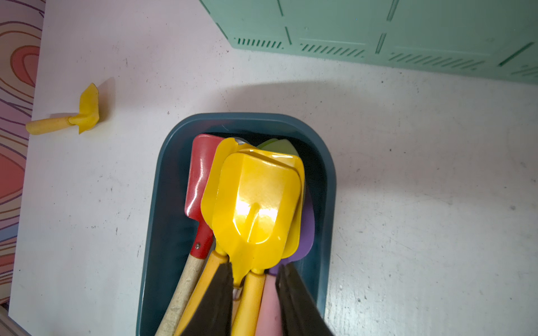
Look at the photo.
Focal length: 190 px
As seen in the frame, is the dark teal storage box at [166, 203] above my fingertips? yes
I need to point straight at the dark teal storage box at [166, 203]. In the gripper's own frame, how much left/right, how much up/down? left: 10.1 centimeters, then down: 3.3 centimeters
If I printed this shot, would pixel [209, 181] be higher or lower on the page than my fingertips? higher
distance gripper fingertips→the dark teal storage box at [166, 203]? 14.6 centimeters
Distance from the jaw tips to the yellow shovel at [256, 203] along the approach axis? 6.5 centimeters
